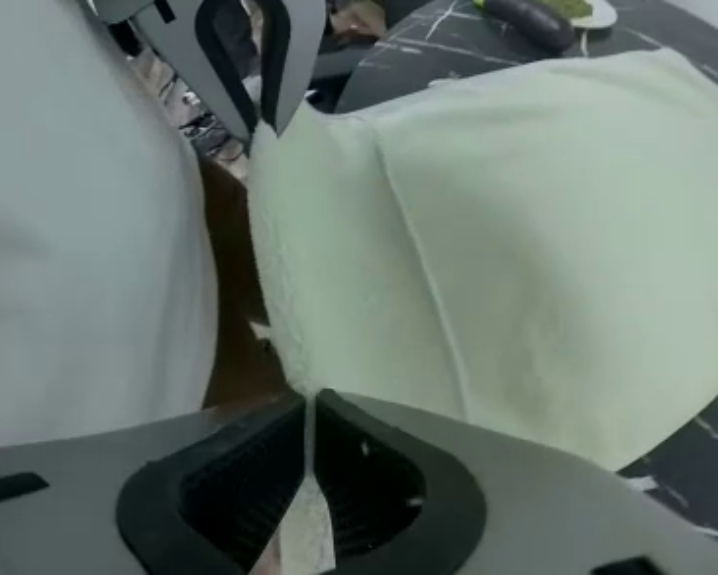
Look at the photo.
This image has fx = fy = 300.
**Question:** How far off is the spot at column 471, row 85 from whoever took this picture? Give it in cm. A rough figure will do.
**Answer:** 23 cm

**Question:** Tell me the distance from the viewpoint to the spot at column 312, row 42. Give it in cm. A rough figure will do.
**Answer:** 13 cm

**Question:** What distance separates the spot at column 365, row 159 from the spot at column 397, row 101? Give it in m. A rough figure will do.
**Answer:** 0.09 m

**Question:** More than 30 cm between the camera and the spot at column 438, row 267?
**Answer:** Nope

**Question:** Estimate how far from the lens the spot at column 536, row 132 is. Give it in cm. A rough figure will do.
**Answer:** 20 cm

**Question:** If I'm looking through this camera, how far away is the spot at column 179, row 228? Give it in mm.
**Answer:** 154 mm

